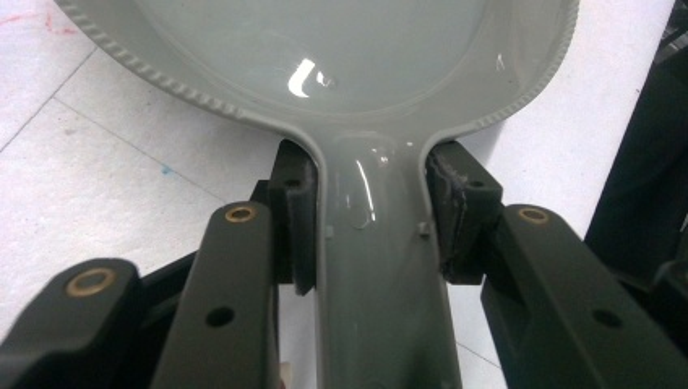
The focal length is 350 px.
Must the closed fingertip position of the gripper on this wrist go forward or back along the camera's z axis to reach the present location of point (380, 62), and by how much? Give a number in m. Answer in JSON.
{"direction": "forward", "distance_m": 0.022}

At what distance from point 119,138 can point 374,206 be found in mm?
89

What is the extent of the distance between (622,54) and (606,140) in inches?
1.90

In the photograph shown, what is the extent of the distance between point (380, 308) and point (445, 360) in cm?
1.7

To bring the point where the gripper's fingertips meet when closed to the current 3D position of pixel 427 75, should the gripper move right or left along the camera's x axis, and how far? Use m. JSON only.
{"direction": "right", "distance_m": 0.026}

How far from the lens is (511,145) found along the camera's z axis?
0.151 meters

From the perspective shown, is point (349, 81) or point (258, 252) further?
point (349, 81)

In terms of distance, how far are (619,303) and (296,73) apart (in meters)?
0.107

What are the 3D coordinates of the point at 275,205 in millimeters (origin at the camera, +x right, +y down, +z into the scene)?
(-16, 2, 79)

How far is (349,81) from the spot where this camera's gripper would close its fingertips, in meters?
0.040

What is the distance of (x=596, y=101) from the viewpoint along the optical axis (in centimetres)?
16.5

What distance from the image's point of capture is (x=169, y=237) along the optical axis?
4.54 inches

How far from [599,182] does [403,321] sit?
13.5 centimetres

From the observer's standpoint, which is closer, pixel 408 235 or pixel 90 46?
pixel 408 235

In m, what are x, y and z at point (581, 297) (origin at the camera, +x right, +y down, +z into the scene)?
(0.038, 0.017, 0.056)

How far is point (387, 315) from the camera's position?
0.259 ft

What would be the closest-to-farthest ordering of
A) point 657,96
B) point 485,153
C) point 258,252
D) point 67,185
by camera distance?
point 258,252 < point 67,185 < point 485,153 < point 657,96

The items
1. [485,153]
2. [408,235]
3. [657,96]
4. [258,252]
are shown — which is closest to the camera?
[258,252]

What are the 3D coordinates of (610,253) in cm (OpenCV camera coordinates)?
(20.7, 4.6, 27.1)

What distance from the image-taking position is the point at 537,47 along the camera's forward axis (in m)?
0.117

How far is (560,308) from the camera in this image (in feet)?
0.177

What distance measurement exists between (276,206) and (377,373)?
42 mm

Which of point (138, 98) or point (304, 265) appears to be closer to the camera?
point (304, 265)

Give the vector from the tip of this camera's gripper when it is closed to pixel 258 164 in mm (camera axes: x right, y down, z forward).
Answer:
(-35, -6, 18)

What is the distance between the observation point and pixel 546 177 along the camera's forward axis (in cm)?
15.2

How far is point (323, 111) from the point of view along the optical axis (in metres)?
0.117

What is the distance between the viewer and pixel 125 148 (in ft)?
0.381
